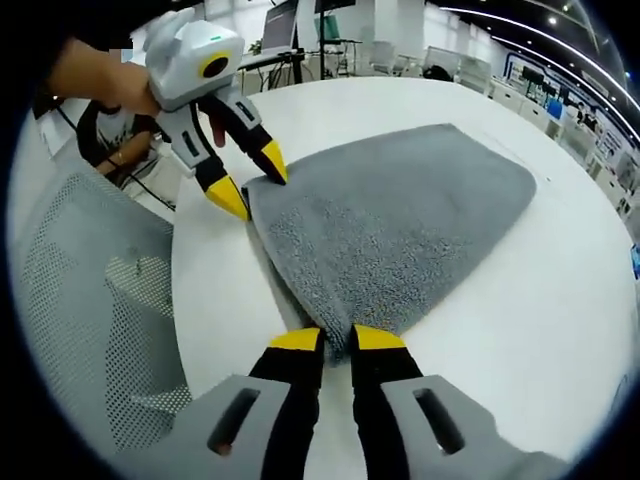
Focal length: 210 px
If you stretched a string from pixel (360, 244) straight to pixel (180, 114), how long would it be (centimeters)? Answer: Approximately 19.7 centimeters
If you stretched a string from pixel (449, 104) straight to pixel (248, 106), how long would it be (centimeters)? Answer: Approximately 54.4 centimeters
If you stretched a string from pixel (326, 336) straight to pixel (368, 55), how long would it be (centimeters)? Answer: Approximately 376.5 centimeters
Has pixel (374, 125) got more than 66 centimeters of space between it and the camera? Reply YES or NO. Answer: NO
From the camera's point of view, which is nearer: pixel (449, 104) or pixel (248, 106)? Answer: Pixel (248, 106)
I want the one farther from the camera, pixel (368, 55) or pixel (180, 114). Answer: Pixel (368, 55)
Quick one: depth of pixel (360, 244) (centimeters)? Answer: Approximately 16.4 centimeters
